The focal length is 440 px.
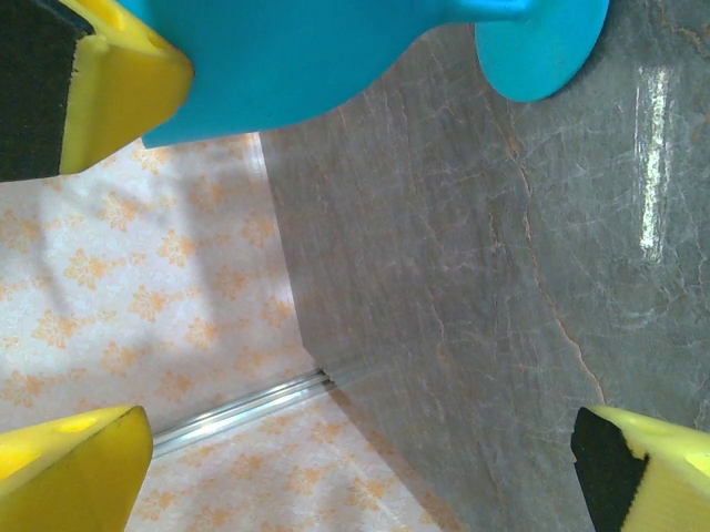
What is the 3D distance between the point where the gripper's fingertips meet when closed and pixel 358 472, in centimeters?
54.1

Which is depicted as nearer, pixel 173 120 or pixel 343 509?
pixel 173 120

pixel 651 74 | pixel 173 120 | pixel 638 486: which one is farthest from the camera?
pixel 651 74

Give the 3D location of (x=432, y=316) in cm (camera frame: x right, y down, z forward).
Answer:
(6.5, 3.9, 34.2)

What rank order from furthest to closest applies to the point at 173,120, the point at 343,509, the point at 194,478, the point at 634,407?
1. the point at 194,478
2. the point at 343,509
3. the point at 634,407
4. the point at 173,120

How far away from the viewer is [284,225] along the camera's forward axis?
2.222 ft

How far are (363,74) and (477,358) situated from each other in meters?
0.219

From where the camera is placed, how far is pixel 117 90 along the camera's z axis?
9.2 cm

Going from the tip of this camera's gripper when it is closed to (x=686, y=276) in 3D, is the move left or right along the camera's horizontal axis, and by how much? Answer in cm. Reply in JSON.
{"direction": "right", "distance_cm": 12.6}

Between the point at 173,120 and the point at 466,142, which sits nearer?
the point at 173,120

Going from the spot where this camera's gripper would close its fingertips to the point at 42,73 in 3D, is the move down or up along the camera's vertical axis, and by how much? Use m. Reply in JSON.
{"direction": "up", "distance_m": 0.071}

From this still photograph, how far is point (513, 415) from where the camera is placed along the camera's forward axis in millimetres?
282

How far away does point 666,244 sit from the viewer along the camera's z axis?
0.548ft

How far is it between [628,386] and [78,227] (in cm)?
65.2

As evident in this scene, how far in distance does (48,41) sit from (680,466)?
4.92 inches

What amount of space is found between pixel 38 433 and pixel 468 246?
243mm

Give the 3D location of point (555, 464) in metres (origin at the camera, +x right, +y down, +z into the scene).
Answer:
(0.123, 0.118, 0.258)

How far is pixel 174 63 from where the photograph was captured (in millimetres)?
105

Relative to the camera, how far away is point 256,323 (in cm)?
73.3

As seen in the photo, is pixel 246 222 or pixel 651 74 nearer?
pixel 651 74

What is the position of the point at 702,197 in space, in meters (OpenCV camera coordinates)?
(0.124, -0.024, 0.152)

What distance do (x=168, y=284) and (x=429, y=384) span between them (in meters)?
0.455

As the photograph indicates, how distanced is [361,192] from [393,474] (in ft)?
1.249

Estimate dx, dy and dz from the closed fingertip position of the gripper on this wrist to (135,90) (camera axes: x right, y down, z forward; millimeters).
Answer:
(-49, -74, 4)

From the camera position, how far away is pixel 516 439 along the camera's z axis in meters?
0.285

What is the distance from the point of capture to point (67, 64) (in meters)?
0.081

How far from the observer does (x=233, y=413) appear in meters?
0.723
